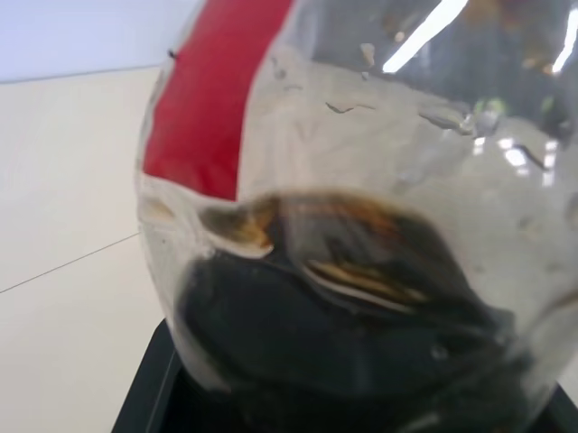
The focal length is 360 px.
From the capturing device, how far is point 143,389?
0.06m

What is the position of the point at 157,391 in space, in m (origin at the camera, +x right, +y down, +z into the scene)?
(-0.022, 0.030, 0.060)

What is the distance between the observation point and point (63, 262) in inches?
8.70

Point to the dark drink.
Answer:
(344,342)

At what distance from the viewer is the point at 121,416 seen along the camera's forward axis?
0.06 meters

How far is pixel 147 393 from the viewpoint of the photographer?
59mm

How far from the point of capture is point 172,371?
6.5 cm

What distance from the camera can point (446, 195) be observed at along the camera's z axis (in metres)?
0.24

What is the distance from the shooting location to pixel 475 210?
0.757 feet

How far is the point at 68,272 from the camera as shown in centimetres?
21.4
